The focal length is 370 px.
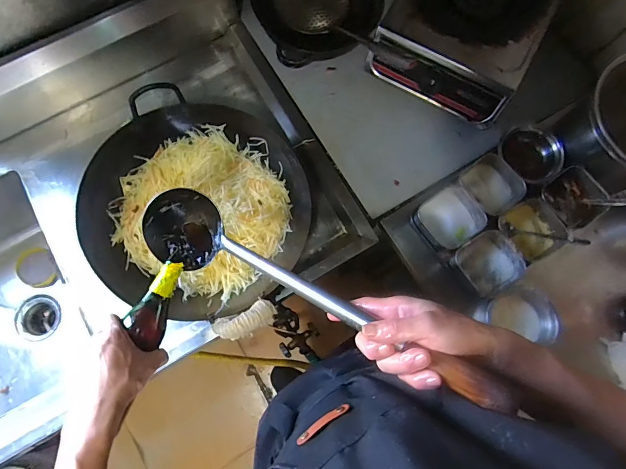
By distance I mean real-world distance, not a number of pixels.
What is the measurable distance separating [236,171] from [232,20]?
39.0cm

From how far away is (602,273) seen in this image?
785mm

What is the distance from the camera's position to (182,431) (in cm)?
155.3

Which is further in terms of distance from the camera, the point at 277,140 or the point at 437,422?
the point at 277,140

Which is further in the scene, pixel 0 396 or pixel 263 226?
pixel 0 396

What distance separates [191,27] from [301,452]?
871 mm

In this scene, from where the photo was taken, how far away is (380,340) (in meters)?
0.369

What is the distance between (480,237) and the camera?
72.6 centimetres

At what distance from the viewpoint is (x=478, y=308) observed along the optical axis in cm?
72.8

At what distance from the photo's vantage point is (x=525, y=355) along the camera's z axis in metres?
0.366

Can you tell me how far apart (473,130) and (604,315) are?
1.506ft

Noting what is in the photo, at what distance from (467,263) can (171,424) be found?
1.410 m

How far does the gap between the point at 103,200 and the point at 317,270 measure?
0.412m

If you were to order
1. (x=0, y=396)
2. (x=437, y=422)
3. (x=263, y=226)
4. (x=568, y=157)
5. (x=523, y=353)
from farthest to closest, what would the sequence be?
(x=0, y=396)
(x=568, y=157)
(x=263, y=226)
(x=523, y=353)
(x=437, y=422)

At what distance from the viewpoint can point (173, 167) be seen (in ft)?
2.369

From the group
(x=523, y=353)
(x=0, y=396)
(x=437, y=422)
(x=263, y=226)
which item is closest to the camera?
(x=437, y=422)

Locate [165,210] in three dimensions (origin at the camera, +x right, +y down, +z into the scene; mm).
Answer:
(-221, -36, 555)

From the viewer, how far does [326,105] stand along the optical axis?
0.823 meters

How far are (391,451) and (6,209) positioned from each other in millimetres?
1257

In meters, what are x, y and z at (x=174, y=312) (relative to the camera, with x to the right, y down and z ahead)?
(-0.237, 0.133, 0.634)

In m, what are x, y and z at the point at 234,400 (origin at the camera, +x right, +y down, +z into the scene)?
(-0.339, 0.717, 1.602)

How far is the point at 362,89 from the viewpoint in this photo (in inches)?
31.85
